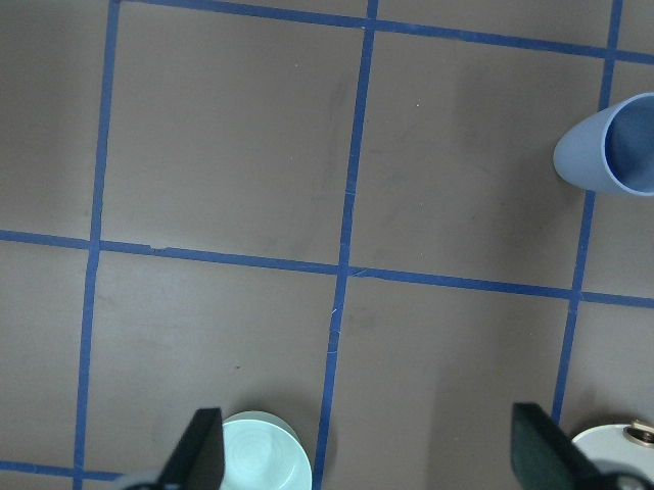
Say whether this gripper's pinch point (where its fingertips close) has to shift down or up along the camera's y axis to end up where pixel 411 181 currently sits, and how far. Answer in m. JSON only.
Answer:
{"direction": "up", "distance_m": 0.121}

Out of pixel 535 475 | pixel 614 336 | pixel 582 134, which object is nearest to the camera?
pixel 535 475

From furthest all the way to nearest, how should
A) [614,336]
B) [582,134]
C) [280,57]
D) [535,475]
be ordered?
1. [614,336]
2. [280,57]
3. [582,134]
4. [535,475]

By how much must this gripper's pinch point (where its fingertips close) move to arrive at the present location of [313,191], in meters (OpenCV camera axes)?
(-0.027, -0.110, 0.307)

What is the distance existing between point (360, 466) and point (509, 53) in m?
0.440

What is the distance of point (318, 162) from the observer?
465 mm

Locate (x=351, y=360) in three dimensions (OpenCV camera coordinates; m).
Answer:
(0.022, 0.118, 0.483)

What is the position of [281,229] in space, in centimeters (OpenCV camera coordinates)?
(-4.7, -1.6, 47.0)

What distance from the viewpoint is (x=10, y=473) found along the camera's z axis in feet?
1.600

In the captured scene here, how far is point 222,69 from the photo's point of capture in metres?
0.455

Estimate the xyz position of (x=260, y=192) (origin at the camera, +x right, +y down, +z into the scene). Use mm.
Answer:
(-68, -52, 466)

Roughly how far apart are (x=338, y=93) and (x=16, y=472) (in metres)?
0.508

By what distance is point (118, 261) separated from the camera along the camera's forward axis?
471 mm

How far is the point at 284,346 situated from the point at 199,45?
0.305 metres

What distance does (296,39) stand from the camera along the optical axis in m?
0.453

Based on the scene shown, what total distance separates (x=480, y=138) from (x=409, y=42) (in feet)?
0.378

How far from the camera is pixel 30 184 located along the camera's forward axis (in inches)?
18.19

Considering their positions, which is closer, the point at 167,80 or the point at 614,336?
the point at 167,80

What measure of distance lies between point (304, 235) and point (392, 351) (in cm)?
14.9

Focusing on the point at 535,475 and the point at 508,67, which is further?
the point at 508,67

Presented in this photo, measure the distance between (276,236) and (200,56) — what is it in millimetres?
186

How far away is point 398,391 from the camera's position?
0.487 m

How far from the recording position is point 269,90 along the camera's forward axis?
1.501 feet

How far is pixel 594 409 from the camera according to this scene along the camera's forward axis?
19.41 inches

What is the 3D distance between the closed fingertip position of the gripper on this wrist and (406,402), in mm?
351

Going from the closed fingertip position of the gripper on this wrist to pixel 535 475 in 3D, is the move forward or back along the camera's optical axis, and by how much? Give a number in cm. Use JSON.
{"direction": "back", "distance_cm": 3.2}

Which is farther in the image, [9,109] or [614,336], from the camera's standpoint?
[614,336]
